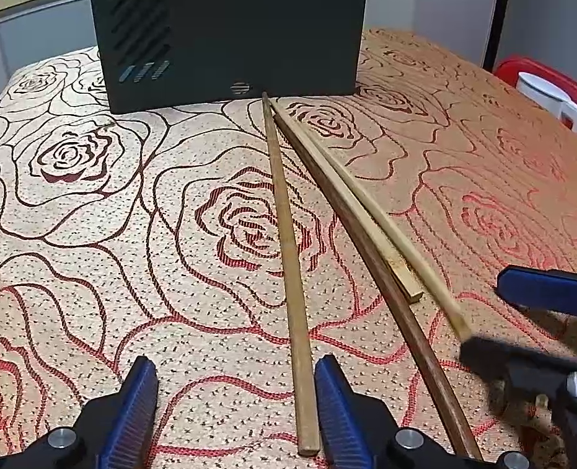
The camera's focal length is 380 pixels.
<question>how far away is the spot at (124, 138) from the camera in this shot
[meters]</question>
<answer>0.241 m</answer>
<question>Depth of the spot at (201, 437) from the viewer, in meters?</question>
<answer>0.106 m</answer>
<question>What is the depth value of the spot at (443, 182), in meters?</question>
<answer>0.230 m</answer>
